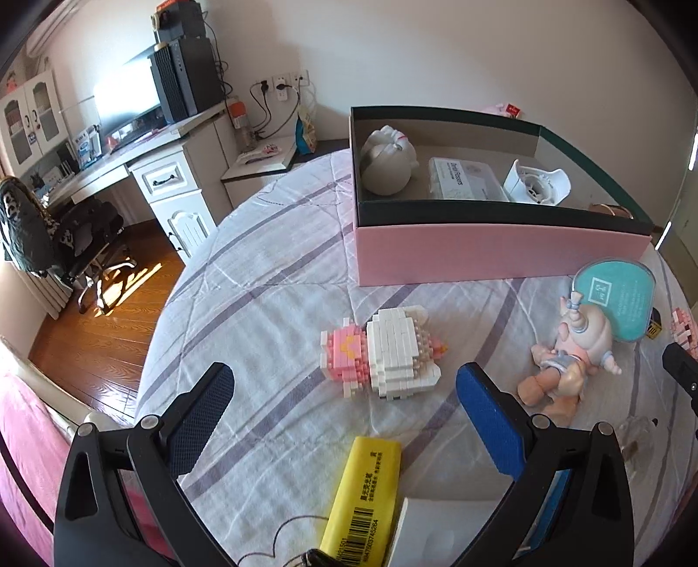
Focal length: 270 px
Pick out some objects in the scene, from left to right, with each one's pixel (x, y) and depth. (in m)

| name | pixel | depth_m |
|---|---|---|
| white drawer cabinet | [180, 182] | 0.817 |
| pink white block toy | [395, 352] | 0.109 |
| pink cardboard box | [409, 236] | 0.137 |
| white plastic packet | [506, 110] | 0.964 |
| white plastic holder | [522, 184] | 0.152 |

